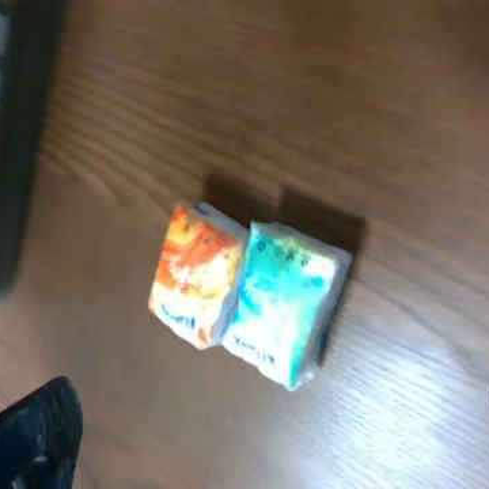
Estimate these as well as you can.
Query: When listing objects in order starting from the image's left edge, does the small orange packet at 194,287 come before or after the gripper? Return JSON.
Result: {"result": "before"}
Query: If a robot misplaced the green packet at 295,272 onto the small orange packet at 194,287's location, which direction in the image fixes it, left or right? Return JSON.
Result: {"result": "right"}
